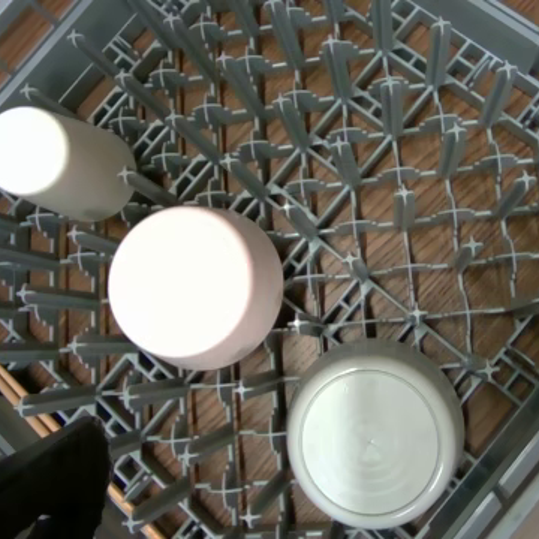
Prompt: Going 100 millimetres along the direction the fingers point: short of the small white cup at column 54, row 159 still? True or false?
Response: true

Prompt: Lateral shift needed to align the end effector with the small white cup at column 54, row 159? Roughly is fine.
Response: Measured sideways from the fingers, the position of the small white cup at column 54, row 159 is 18 centimetres left.

